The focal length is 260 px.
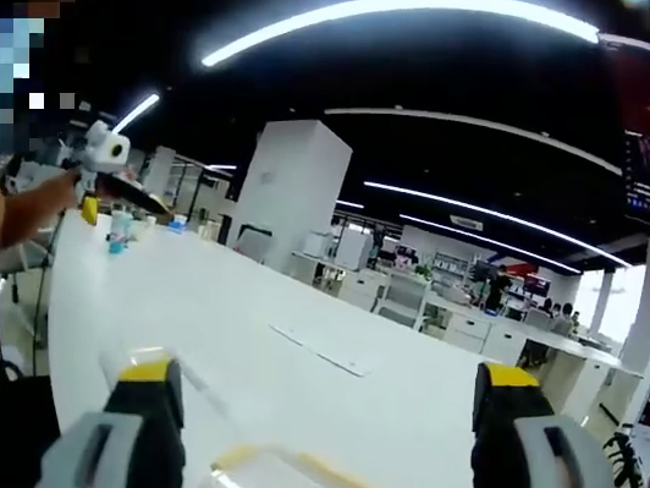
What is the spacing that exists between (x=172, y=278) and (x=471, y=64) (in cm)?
256.5

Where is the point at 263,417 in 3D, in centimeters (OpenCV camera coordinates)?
(-9.3, 25.8, 31.3)

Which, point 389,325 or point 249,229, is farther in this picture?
point 249,229

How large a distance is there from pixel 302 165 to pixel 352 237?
123.5 centimetres

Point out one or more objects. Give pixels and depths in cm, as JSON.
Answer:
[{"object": "square white column", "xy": [292, 190], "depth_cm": 333.9}]

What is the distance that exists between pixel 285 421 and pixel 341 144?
4075 mm

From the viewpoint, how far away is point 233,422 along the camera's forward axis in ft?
0.920

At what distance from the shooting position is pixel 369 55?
1.953m

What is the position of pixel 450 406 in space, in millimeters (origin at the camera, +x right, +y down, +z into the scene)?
(289, 369, 452)

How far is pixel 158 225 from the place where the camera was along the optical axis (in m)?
1.767

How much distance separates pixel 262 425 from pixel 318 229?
11.786 ft

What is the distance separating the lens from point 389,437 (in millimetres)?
327

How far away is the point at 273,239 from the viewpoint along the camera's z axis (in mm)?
3353

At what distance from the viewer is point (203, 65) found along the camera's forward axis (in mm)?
2538

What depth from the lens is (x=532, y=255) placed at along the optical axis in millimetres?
5091

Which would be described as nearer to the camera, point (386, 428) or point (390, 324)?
point (386, 428)

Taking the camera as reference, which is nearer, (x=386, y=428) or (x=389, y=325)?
(x=386, y=428)

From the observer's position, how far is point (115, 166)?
1.013ft
